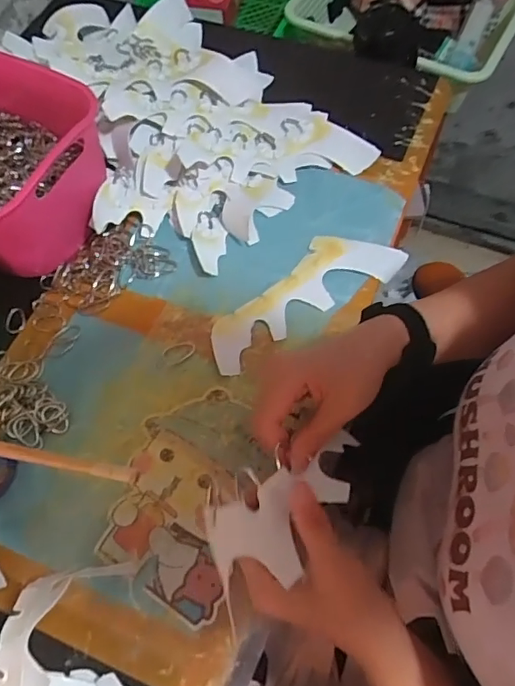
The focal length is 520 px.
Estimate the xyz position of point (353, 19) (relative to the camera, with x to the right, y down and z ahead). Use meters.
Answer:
(0.212, -0.716, 1.157)

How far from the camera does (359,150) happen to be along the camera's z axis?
62.4cm

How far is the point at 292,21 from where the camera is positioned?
992 mm

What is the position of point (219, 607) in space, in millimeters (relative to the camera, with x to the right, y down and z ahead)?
(-30, 209, 414)

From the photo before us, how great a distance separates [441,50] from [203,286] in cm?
78.1

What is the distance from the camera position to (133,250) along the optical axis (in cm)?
57.3

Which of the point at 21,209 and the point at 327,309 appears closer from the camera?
the point at 21,209

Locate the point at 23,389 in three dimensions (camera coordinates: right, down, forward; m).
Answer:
(-0.222, 0.045, 0.499)

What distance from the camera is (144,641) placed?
1.345 feet

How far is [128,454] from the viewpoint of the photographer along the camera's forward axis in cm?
47.1

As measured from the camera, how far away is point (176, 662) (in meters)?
0.40

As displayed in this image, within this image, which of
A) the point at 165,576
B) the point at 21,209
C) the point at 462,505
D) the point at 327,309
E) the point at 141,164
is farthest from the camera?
the point at 141,164

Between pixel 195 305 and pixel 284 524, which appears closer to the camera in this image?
pixel 284 524

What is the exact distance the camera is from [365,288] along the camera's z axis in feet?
1.80

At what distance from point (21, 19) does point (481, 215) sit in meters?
1.33

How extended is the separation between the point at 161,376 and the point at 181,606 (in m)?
0.20

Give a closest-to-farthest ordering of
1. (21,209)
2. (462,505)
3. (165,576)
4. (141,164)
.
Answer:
(462,505) → (165,576) → (21,209) → (141,164)

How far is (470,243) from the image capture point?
5.144 ft

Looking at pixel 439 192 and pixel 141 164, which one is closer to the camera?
pixel 141 164

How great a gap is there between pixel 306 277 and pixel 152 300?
0.534ft

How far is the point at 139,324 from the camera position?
1.761ft

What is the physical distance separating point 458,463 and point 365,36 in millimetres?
692

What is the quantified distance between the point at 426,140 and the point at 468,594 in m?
0.53
